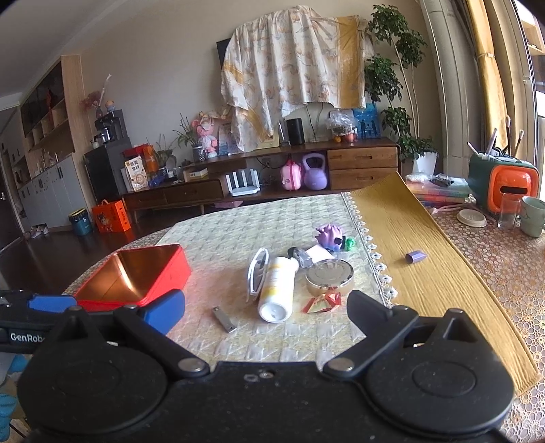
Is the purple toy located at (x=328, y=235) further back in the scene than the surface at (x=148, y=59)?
no
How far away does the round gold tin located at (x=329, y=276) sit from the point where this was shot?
about 0.37 metres
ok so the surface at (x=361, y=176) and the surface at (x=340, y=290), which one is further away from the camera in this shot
the surface at (x=361, y=176)
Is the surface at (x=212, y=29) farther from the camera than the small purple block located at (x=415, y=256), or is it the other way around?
the surface at (x=212, y=29)
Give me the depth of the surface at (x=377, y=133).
about 1.74 metres
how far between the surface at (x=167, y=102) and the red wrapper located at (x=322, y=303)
about 2.41 metres
